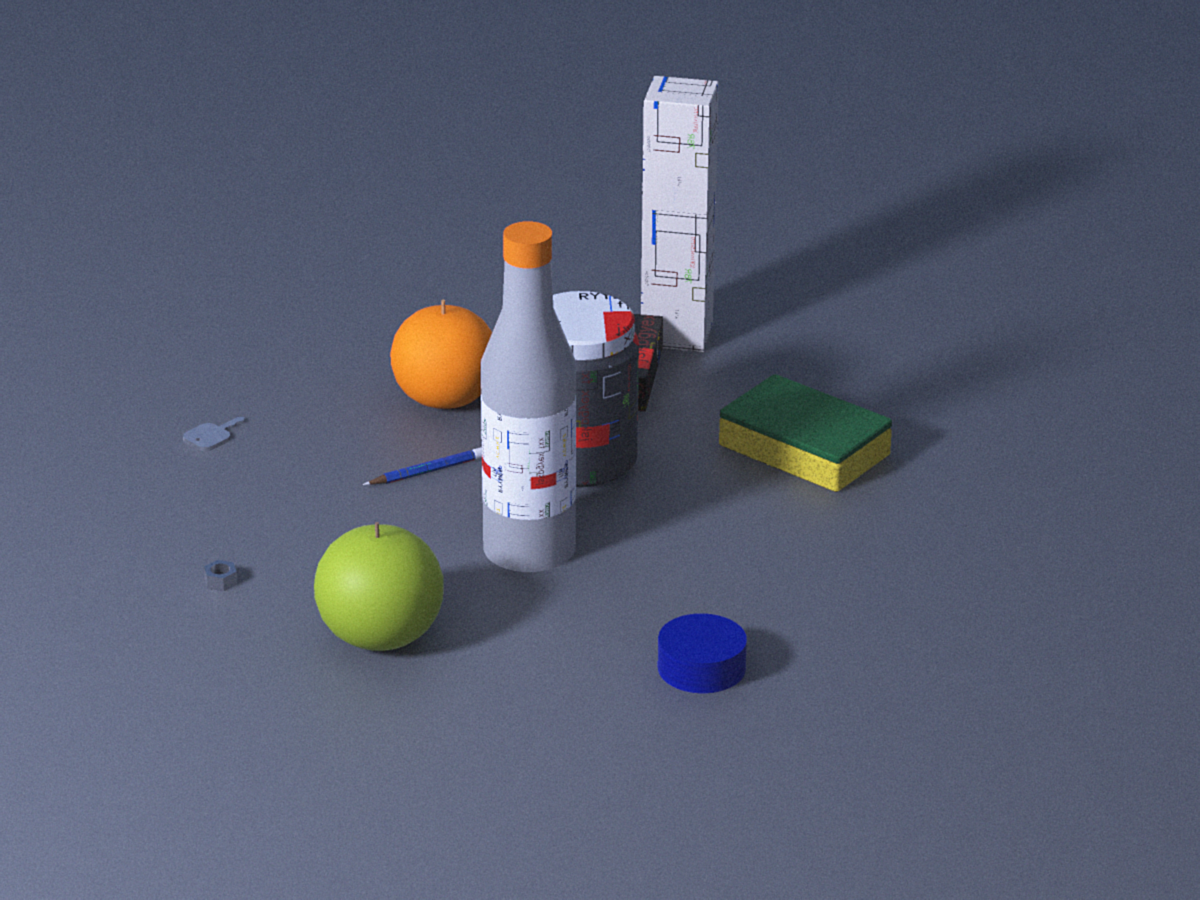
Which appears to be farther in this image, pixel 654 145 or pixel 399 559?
pixel 654 145

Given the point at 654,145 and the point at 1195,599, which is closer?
the point at 1195,599

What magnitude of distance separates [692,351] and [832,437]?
190mm

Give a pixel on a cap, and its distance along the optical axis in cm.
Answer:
[702, 653], 222.0 cm

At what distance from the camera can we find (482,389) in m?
2.293

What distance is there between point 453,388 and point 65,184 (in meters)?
0.477

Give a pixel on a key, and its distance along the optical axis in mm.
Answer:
(210, 435), 2474 mm

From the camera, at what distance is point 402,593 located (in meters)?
2.218

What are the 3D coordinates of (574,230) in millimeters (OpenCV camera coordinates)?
(-19, -166, 2739)

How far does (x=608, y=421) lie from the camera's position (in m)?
2.398

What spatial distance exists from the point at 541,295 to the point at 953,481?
13.76 inches

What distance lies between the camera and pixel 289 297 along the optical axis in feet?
8.686

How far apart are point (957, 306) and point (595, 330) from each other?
37.3 centimetres

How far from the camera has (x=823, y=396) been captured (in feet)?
8.116

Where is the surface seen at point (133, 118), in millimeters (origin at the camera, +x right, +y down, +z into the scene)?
(-373, -265, 2898)

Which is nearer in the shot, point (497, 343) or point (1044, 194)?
point (497, 343)

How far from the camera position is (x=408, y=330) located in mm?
2485

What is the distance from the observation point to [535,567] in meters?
2.336

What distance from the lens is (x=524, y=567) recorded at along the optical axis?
7.663 feet
